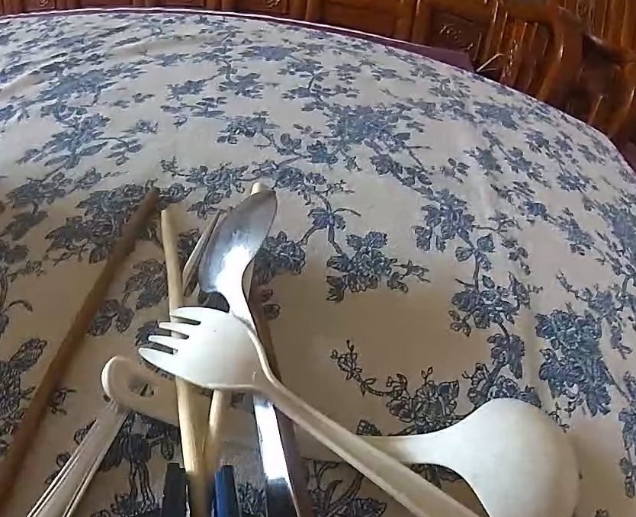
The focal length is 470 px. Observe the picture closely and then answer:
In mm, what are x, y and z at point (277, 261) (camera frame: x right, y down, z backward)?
(-17, 2, -202)

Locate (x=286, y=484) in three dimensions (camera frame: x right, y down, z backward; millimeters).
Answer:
(-7, 61, -117)

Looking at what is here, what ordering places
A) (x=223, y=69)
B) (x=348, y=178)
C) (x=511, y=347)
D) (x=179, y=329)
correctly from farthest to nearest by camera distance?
(x=223, y=69) → (x=348, y=178) → (x=511, y=347) → (x=179, y=329)

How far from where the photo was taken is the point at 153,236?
20.2 centimetres

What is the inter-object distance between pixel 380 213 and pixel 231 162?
0.283 ft

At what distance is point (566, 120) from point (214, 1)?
3.136ft

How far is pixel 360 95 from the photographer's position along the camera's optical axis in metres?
0.38

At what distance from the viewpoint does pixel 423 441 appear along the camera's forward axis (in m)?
0.14

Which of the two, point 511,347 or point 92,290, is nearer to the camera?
point 92,290

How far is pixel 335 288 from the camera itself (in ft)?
0.65

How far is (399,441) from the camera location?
13.7cm

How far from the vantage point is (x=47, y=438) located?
0.396ft

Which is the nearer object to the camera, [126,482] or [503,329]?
[126,482]

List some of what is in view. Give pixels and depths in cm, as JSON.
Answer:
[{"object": "white fork", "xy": [210, 345], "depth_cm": 13.2}, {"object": "metal spoon", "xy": [241, 246], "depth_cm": 17.1}, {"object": "white soup spoon", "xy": [500, 461], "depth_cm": 12.7}, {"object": "dark chopstick", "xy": [76, 335], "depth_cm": 15.3}, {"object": "metal handle", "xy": [65, 484], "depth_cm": 11.1}]

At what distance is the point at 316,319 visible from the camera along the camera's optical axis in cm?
18.2

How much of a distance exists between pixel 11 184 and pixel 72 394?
151mm

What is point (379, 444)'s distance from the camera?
0.452 ft

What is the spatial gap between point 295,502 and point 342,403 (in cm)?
4.5
